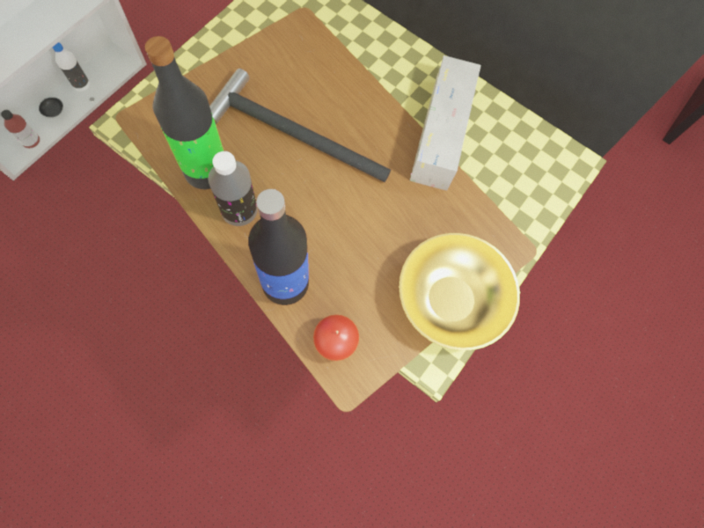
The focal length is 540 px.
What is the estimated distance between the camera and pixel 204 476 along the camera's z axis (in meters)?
1.521

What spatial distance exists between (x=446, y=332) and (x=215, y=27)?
2.353 feet

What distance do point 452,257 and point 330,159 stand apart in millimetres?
275

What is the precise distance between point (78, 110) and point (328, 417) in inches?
52.79

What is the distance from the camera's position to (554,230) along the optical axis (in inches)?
36.90

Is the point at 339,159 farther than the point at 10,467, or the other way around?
the point at 10,467

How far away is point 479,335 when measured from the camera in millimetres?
843

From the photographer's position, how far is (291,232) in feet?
2.168

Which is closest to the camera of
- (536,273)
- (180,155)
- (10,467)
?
(180,155)

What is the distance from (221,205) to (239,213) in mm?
33

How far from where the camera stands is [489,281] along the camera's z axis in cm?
87.9

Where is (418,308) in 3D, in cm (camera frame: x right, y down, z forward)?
(10.6, 7.1, 86.3)

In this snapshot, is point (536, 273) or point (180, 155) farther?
point (536, 273)

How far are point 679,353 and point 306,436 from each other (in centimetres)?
120.8

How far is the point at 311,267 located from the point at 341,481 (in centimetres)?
89.7

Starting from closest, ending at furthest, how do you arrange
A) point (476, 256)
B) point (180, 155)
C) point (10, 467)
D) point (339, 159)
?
point (180, 155)
point (476, 256)
point (339, 159)
point (10, 467)

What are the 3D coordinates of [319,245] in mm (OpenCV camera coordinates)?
(-53, -30, 899)

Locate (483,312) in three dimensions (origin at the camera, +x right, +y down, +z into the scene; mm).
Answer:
(212, 79, 870)

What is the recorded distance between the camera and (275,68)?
3.312ft

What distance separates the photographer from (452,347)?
798 millimetres

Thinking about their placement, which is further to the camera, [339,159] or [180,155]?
[339,159]

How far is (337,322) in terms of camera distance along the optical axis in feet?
2.613

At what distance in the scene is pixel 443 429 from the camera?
1.603 m
